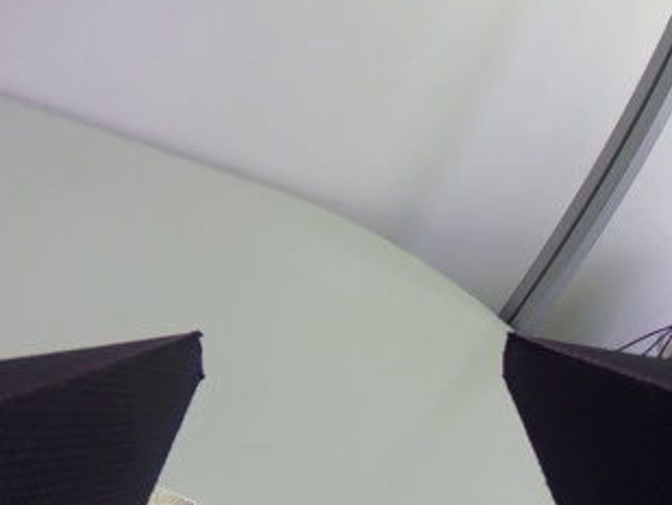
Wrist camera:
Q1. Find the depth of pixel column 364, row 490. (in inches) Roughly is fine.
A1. 15 inches

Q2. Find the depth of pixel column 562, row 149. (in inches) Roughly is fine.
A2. 34 inches

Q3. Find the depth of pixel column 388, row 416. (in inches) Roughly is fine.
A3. 19 inches

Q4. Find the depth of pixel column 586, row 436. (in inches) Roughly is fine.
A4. 3 inches

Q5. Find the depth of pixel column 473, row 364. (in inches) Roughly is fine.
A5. 25 inches

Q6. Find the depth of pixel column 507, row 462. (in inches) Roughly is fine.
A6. 19 inches

